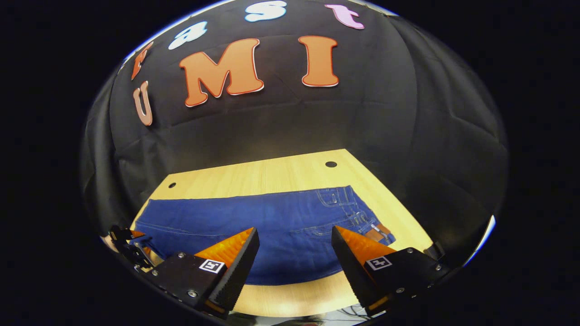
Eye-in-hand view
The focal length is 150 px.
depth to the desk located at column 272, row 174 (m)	0.595
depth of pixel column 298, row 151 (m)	0.700
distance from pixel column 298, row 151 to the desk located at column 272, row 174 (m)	0.196
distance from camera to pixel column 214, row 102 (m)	0.479
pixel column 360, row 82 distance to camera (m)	0.496
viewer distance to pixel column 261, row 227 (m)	0.346
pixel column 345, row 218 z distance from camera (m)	0.340
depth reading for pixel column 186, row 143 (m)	0.567
